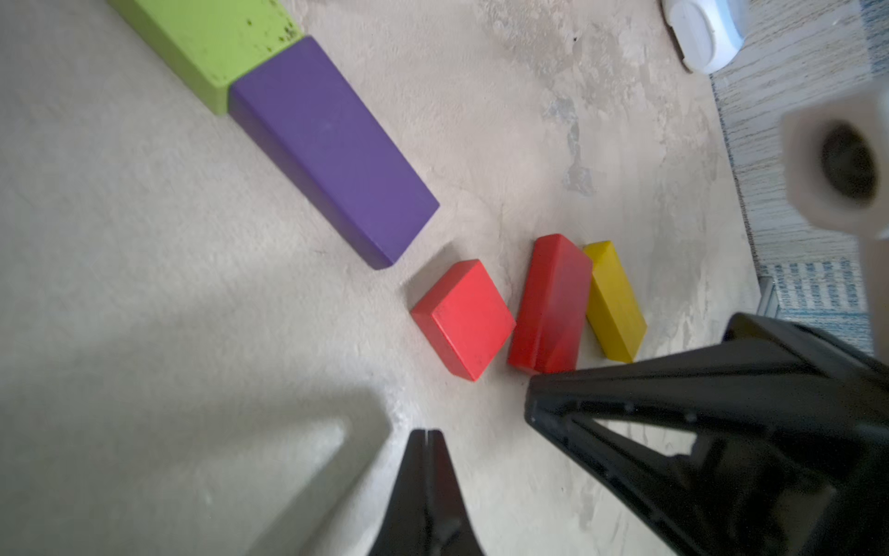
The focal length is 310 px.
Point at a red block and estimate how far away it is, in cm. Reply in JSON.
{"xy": [464, 319], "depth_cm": 11.2}
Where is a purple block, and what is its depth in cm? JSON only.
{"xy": [294, 105], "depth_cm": 8.5}
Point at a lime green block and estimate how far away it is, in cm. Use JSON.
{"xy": [211, 39], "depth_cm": 7.5}
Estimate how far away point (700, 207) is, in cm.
30.2
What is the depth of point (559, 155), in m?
0.179
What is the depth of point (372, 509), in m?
0.101
